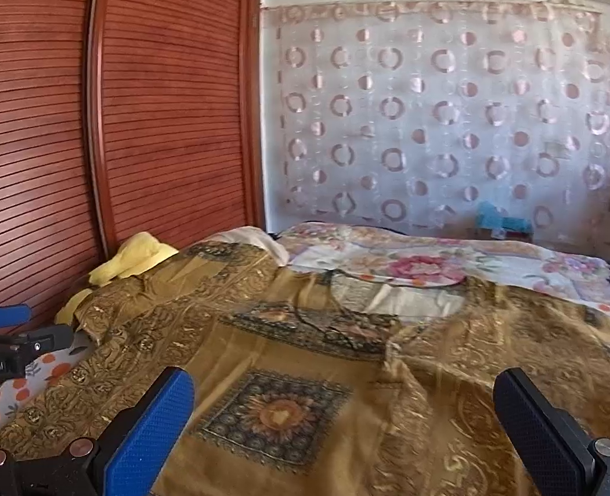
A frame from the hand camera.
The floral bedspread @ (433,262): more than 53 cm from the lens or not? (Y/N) Y
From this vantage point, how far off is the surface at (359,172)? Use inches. about 88.1 in
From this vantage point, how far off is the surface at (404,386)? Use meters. about 0.275 m
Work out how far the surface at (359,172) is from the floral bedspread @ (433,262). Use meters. about 1.135 m
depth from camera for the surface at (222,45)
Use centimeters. about 118.5 cm
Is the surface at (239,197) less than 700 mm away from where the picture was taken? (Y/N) N
